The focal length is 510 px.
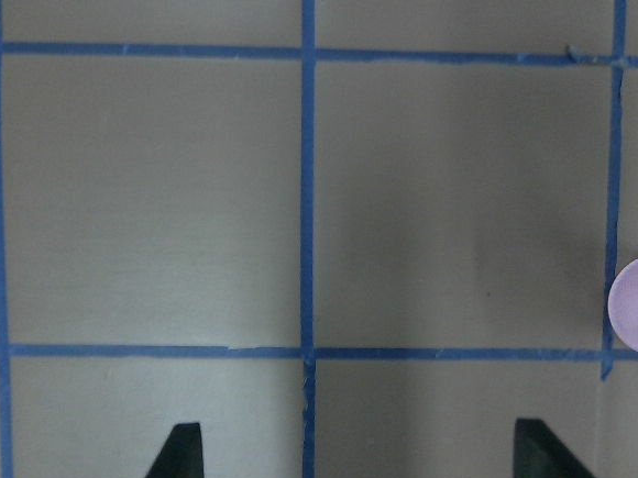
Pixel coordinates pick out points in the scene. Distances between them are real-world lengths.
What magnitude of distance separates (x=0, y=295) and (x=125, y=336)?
0.103 metres

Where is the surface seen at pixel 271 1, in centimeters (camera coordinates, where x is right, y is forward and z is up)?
(-3.7, 39.9, 18.4)

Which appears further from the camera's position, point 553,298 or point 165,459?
point 553,298

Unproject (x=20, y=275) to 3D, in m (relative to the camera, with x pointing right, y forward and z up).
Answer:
(-0.234, 0.398, -0.029)

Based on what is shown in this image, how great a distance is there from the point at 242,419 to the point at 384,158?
23.7 cm

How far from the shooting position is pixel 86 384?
402 millimetres

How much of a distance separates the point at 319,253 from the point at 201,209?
0.325 ft

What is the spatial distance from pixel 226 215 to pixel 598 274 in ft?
0.993

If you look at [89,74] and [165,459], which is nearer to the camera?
[165,459]

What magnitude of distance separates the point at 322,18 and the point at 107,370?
32.6 cm

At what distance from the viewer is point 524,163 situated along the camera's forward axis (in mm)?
408

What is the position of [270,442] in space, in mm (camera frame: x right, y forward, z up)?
(-39, 408, -164)

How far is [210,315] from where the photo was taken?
40.3 centimetres

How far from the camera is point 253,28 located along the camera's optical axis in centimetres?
39.9

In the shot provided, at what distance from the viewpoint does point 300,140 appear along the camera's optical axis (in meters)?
0.402

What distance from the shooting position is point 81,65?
395 millimetres

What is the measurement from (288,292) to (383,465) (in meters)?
0.161

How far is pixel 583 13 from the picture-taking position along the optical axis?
0.406 meters

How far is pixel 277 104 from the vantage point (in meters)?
0.401

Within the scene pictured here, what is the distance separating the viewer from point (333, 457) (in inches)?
16.15

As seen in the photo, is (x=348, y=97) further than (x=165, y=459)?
Yes
